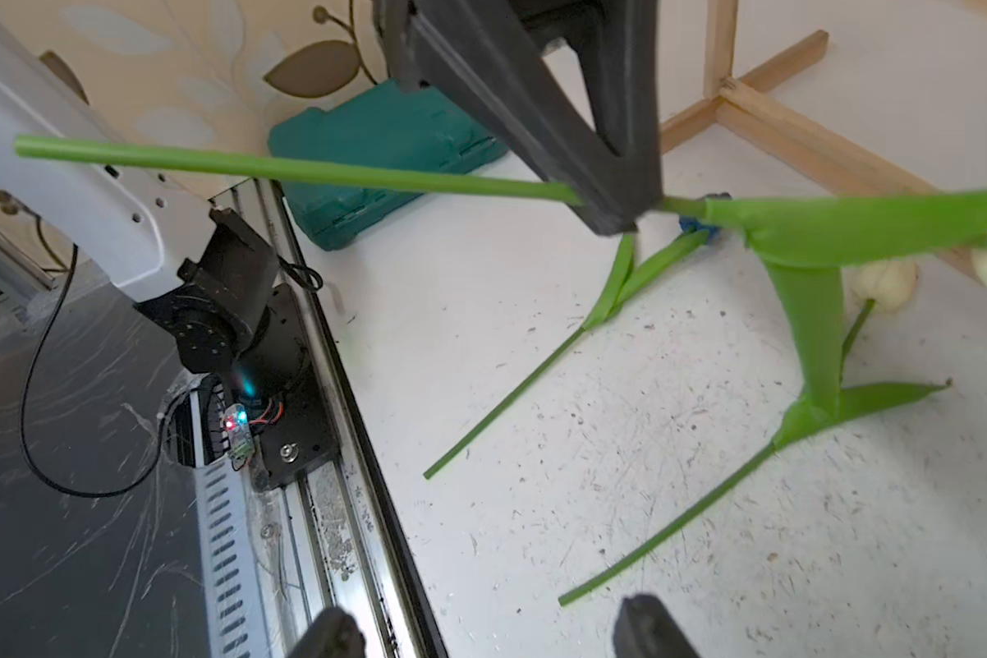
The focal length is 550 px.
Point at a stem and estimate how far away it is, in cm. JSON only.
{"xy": [764, 454], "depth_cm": 35.3}
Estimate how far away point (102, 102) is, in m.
0.59
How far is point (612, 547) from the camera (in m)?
0.35
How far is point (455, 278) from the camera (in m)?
0.52
